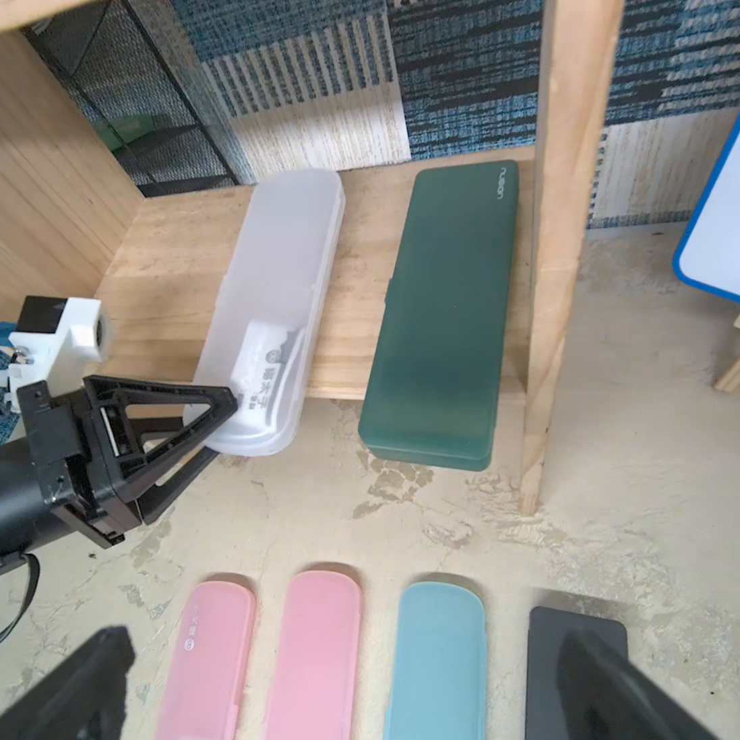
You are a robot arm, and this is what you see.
to get to the frosted case at <284, 280>, which way does the gripper go and how far on each axis
In inches, please. A rough figure will do. Return JSON. Count right and down and forward as positive.
=> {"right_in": -2, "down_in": -1, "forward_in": 11}
Do I correct left or right to get aligned with the dark green case at <447, 316>? Return JSON.
=> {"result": "right"}
